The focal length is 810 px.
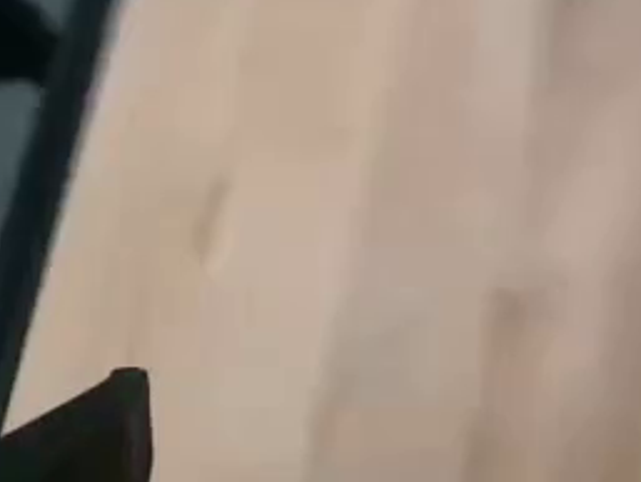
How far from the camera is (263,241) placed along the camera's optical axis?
26.0 centimetres

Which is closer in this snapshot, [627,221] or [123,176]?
[627,221]

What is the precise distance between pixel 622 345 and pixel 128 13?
0.645 ft

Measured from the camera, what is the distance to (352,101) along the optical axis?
0.858ft

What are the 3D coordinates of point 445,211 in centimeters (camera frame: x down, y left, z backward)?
(-0.9, -3.8, -24.7)

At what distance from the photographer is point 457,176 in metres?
0.248

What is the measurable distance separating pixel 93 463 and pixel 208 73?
8.13 inches

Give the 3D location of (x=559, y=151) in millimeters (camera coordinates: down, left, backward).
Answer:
(-27, -72, -243)

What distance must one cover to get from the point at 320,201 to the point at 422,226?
0.034 metres

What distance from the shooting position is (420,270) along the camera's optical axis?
0.245 meters

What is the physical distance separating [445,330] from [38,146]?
0.506 ft

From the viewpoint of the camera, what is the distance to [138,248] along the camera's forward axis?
0.886 ft

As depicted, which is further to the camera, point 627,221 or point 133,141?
point 133,141

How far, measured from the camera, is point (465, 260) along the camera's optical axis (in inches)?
9.54

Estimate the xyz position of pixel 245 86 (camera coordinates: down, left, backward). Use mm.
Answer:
(-51, 24, -272)

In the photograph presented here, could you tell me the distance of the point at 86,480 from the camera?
84 millimetres

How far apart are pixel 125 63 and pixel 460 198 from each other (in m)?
0.125

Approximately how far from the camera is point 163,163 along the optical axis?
0.273 metres

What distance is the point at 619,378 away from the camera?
0.224m

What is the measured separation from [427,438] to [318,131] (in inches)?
4.02
